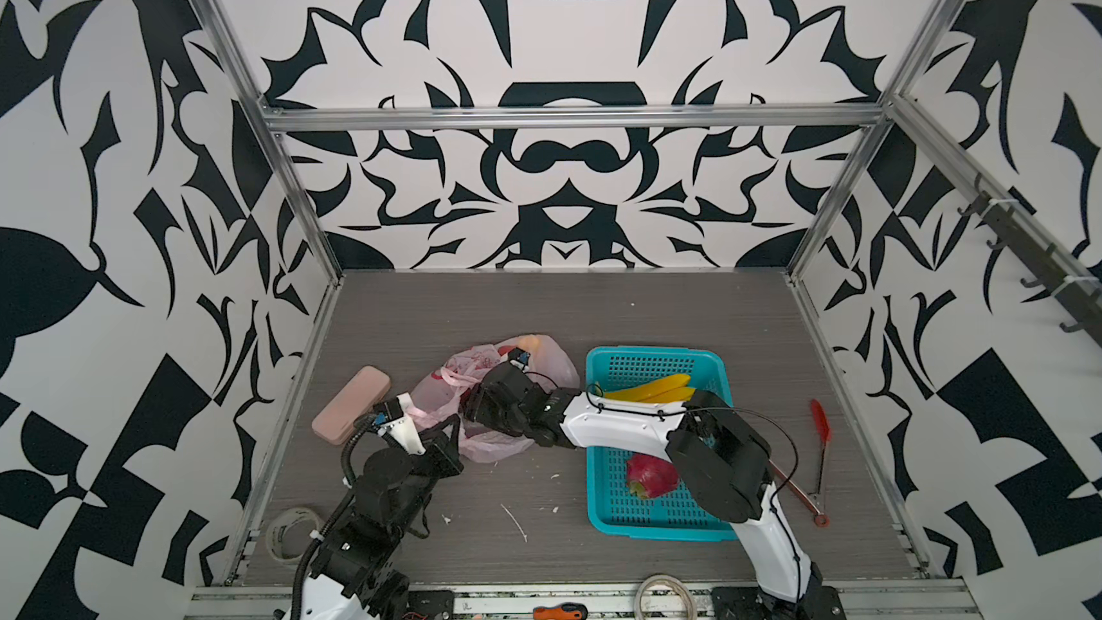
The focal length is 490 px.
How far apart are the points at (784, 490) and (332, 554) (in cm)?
75.9
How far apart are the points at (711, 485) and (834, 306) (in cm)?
82.3
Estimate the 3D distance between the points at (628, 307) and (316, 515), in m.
0.785
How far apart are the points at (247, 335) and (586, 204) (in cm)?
76.4
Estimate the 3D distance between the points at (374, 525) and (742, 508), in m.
0.434
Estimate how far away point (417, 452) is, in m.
0.700
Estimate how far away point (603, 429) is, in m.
0.631
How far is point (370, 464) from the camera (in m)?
0.597
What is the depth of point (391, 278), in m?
1.281
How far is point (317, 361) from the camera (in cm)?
109.5
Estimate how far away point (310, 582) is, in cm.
55.2
